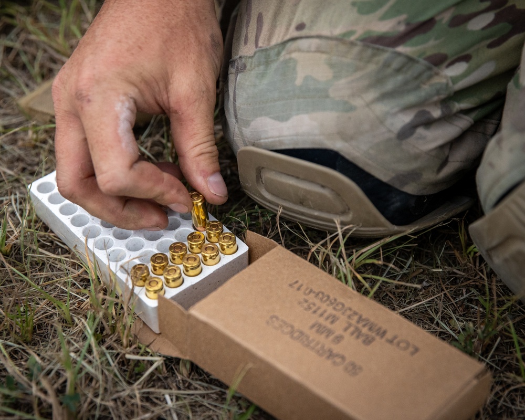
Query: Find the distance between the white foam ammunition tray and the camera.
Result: Maybe 490mm.
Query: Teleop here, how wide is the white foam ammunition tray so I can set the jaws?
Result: My estimate is 58mm.
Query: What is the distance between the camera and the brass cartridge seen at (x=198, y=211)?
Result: I'd say 484mm.
